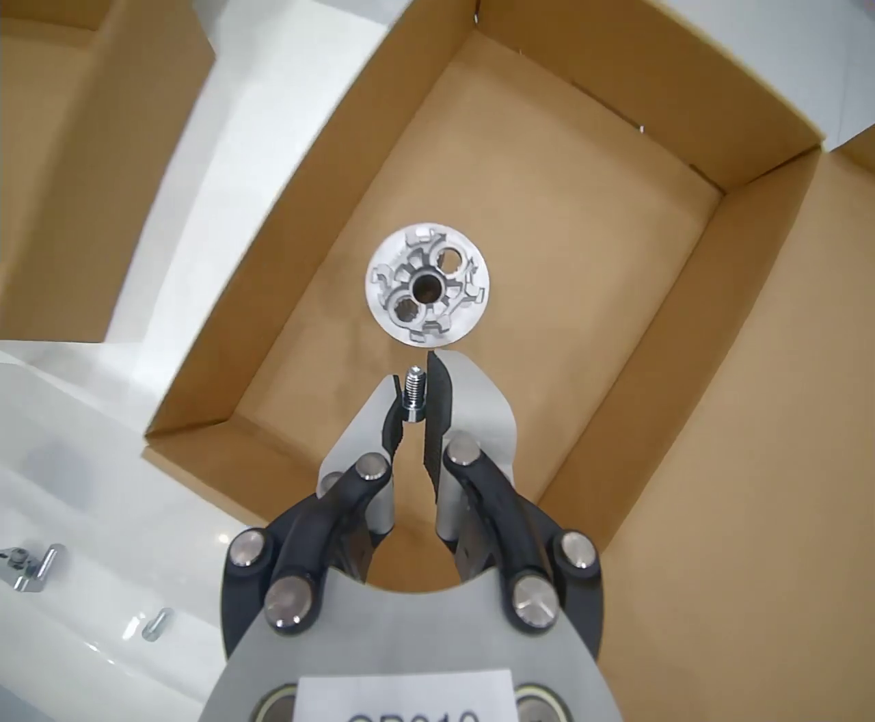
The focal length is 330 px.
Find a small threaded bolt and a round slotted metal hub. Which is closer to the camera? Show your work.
Small threaded bolt: at (414, 382), depth ≈ 11.7 cm
Round slotted metal hub: at (426, 282), depth ≈ 15.4 cm
Depths: 11.7 < 15.4
Closer to the camera: small threaded bolt
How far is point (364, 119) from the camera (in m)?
0.16
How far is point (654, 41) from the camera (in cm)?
14.8
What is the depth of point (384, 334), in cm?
20.7
